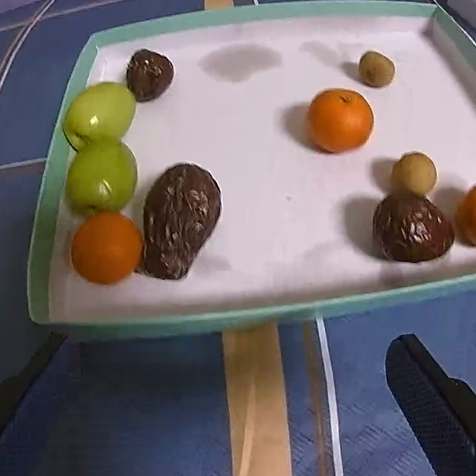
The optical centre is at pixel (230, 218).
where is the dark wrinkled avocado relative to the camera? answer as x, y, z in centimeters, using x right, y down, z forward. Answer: (-2.3, 0.0, 17.6)
